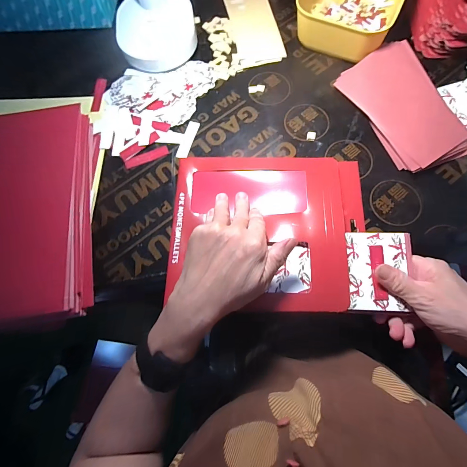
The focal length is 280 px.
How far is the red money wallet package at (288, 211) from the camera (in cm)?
33.6
